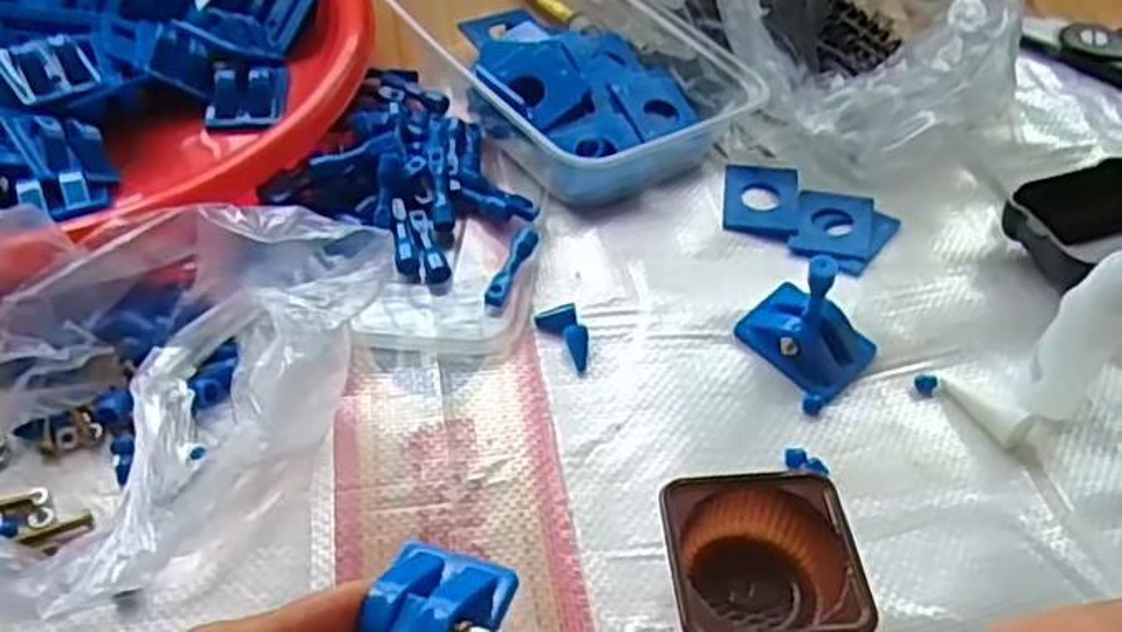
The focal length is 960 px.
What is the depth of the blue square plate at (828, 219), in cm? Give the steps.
Edges: (789, 238), (872, 237)
Actual size ≈ 3.5 cm
Apparent size = √((872 − 789)² + (238 − 237)²) = 83 px
Distance from the camera = focal length × actual size ÷ apparent size = 960 × 3.5 ÷ 83 = 40.5 cm
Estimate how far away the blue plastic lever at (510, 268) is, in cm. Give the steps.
Edges: (533, 225), (487, 306)
Actual size ≈ 3.7 cm
Apparent size = √((533 − 487)² + (306 − 225)²) = 93 px
Distance from the camera = focal length × actual size ÷ apparent size = 960 × 3.7 ÷ 93 = 38.2 cm
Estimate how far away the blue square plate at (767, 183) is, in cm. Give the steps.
Edges: (723, 201), (798, 201)
Actual size ≈ 3.3 cm
Apparent size = 798 − 723 = 75 px
Distance from the camera = focal length × actual size ÷ apparent size = 960 × 3.3 ÷ 75 = 42.2 cm
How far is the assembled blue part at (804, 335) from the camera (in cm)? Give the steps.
Edges: (739, 341), (835, 260)
Actual size ≈ 4.6 cm
Apparent size = √((835 − 739)² + (341 − 260)²) = 126 px
Distance from the camera = focal length × actual size ÷ apparent size = 960 × 4.6 ÷ 126 = 35.0 cm
